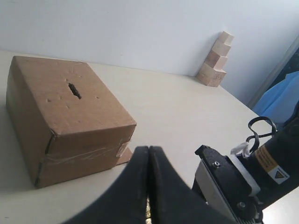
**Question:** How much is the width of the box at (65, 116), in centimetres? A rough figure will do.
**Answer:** Roughly 17 centimetres

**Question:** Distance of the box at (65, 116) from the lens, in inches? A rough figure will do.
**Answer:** Roughly 12 inches

